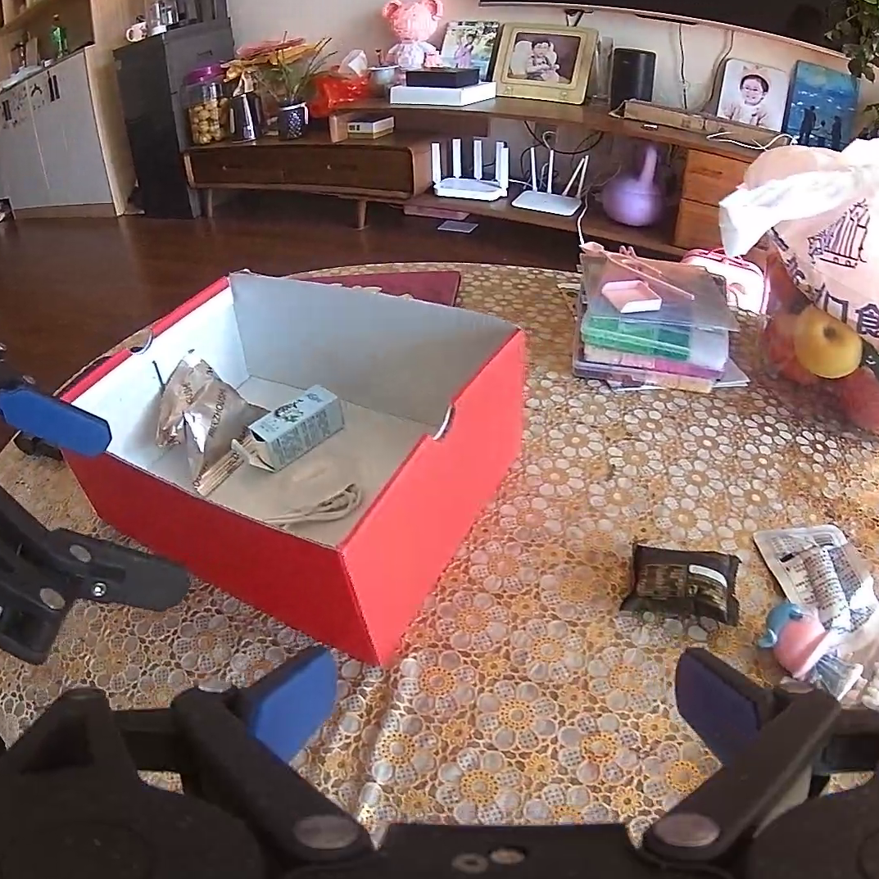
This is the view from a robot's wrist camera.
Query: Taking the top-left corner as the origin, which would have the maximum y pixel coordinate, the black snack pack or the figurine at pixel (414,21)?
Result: the black snack pack
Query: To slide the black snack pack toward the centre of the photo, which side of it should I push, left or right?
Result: right
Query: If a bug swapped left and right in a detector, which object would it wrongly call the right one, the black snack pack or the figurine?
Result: the figurine
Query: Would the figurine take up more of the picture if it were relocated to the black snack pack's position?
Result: yes
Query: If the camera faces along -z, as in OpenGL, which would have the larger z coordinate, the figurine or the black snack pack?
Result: the black snack pack
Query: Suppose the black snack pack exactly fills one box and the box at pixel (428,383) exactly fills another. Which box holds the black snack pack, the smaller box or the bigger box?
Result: the smaller box
